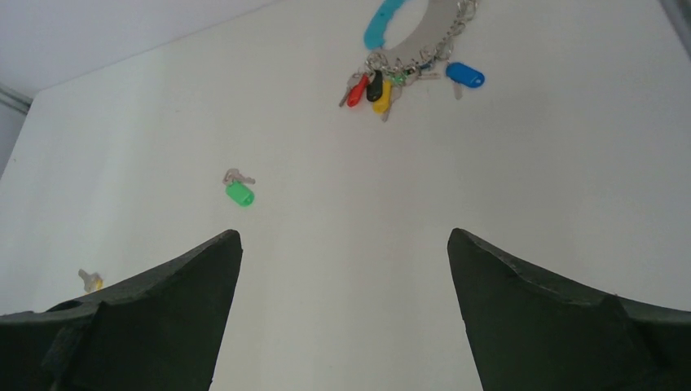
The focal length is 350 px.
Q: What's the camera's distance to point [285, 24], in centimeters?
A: approximately 55.4 cm
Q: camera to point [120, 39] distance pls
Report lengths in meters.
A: approximately 0.646 m
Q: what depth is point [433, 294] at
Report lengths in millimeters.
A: approximately 333 mm
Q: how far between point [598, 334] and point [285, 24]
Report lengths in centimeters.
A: approximately 59.4 cm
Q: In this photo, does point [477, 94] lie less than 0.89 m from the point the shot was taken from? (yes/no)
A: yes
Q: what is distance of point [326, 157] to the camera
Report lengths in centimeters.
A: approximately 43.4 cm
